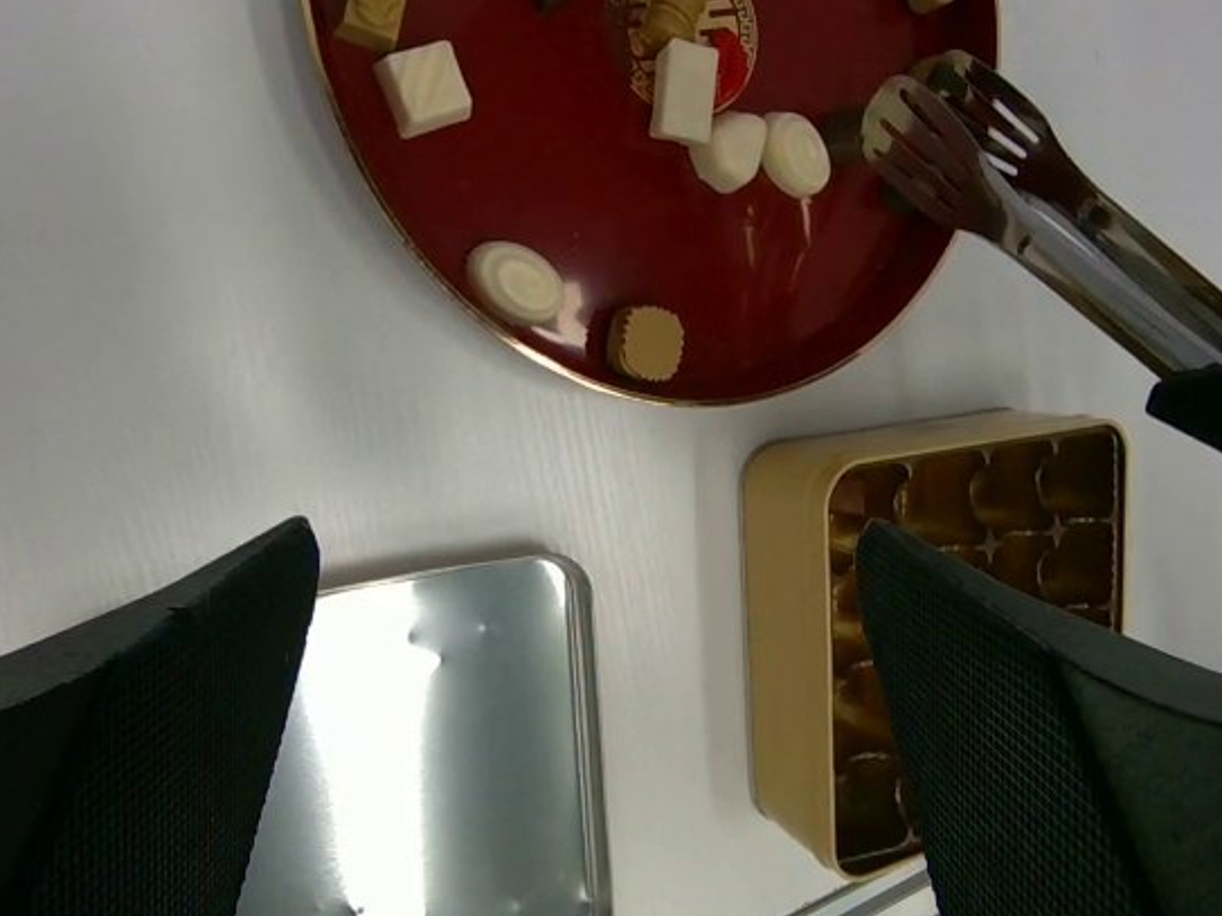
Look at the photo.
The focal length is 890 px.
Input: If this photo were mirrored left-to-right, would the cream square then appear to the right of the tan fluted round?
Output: yes
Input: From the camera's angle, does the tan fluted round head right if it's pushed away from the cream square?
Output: yes
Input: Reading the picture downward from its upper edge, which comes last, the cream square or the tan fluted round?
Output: the tan fluted round
